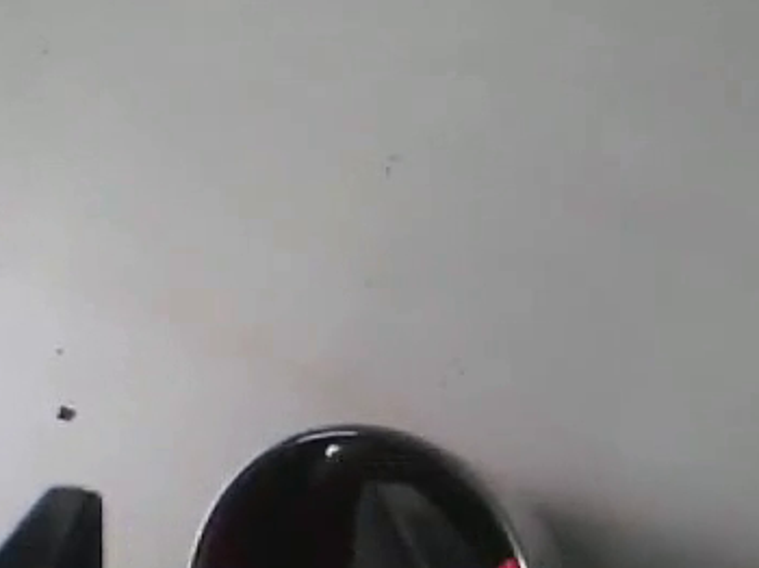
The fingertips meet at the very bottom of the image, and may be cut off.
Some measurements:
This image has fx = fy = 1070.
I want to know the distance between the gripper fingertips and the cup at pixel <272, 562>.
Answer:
4.4 inches.
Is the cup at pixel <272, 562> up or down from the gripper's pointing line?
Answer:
Down.
